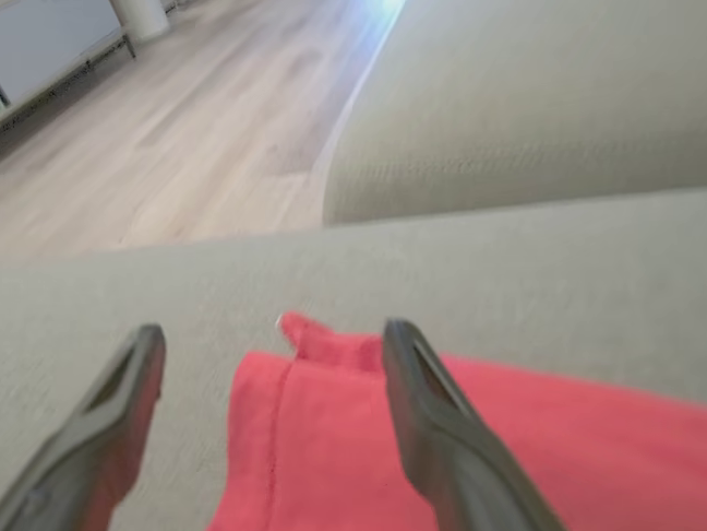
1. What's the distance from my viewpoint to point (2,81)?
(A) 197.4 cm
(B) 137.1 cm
A
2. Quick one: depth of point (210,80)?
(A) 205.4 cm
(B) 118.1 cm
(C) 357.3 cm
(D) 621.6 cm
A
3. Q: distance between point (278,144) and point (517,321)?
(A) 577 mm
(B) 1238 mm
B
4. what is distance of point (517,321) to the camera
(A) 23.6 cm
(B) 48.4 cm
A
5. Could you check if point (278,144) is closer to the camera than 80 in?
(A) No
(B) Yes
B
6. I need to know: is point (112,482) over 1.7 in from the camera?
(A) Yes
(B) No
A
